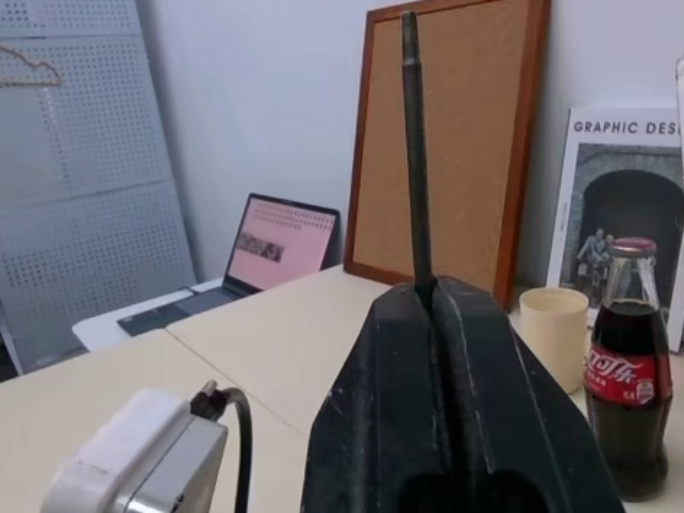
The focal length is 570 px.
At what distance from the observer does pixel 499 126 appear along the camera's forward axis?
0.689 metres

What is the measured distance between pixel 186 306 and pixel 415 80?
118.7cm

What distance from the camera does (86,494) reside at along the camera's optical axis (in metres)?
0.126

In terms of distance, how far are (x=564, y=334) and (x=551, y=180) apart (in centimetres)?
28.6

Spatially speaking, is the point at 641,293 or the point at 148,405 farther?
the point at 641,293

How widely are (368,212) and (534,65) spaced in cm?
32.4

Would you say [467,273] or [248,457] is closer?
[248,457]

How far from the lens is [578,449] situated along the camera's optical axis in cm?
6.1

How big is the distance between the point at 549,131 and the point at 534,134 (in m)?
0.024

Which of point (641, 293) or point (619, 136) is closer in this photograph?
point (641, 293)

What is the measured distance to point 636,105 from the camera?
0.591m

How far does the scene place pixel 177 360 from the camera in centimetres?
66.8

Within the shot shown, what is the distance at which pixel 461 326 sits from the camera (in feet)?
0.251

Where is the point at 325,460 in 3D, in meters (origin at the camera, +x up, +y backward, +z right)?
(-0.022, -0.063, -0.002)

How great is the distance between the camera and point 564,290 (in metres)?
0.522

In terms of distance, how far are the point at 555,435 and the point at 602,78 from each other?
670mm

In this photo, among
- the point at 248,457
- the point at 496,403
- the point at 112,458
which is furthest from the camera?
the point at 248,457

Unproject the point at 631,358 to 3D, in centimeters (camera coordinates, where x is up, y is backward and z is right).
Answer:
(-6.5, -35.3, 18.4)

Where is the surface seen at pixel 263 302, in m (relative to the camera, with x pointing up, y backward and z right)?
(-0.065, -0.826, -0.112)

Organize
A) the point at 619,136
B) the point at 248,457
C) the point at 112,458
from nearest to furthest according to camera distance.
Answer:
the point at 112,458 < the point at 248,457 < the point at 619,136

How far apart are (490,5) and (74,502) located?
0.717 meters

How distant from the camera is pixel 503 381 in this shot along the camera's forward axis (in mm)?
67

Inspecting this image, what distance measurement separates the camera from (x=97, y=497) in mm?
126
